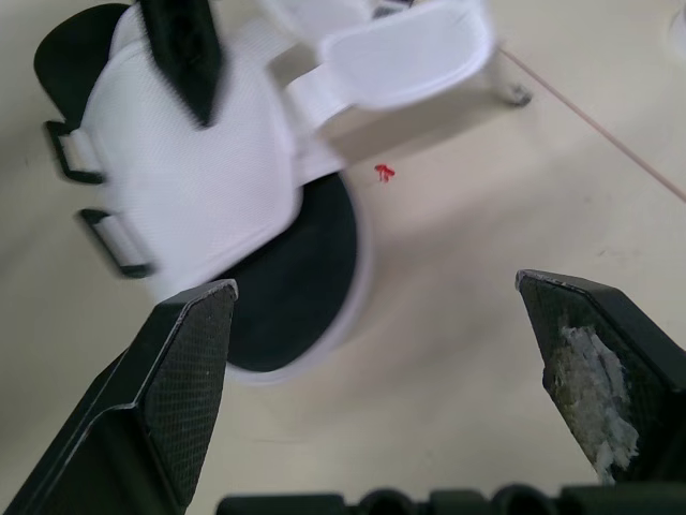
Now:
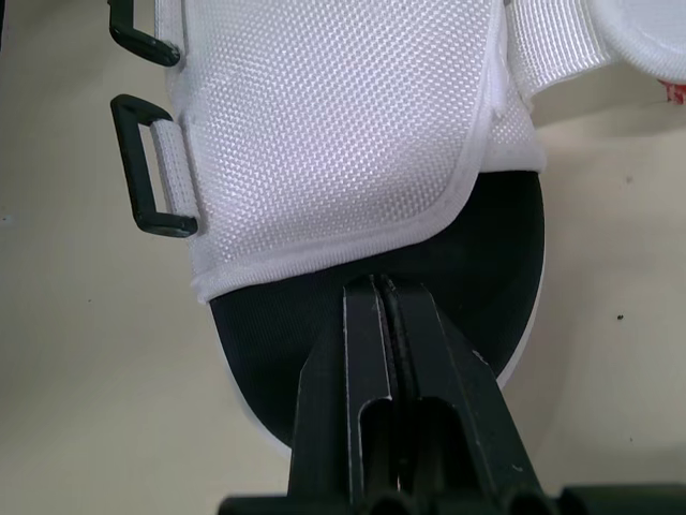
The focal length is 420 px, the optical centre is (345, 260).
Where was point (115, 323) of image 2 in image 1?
[68, 375]
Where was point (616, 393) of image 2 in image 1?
[362, 347]
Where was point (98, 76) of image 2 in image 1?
[32, 219]
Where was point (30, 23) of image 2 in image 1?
out of view
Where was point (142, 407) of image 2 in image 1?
hidden
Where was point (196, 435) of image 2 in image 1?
hidden
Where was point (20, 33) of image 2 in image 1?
out of view
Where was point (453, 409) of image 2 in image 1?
on the gripper
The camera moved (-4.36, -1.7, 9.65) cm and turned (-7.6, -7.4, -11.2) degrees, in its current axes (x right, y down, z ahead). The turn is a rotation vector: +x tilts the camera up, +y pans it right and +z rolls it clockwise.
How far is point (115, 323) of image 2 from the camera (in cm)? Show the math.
Same point in image 1: (68, 375)
Lens distortion: small
With the camera's turn undone = (68, 375) rotated by (7.6, 7.4, 11.2) degrees = (134, 266)
Disparity in y = 266 - 323 = -57 px
Pixels from centre = 266 - 260 = 6 px
Depth = (focal length · move down - pixels from centre · move ahead) / disparity = (420 · (-1.7) - 6 · 9.65) / (-57) = (-714 - 57.9) / (-57) = -771.9 / (-57) = 13.5 cm
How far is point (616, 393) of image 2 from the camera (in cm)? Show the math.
Same point in image 1: (362, 347)
Lens distortion: small
With the camera's turn undone = (362, 347) rotated by (7.6, 7.4, 11.2) degrees = (404, 298)
Disparity in x = 404 - 616 = -212 px
Pixels from centre = 404 - 345 = 59 px
Depth = (focal length · move right - pixels from centre · move ahead) / disparity = (420 · (-4.36) - 59 · 9.65) / (-212) = (-1831.2 - 569.35) / (-212) = -2400.55 / (-212) = 11.3 cm
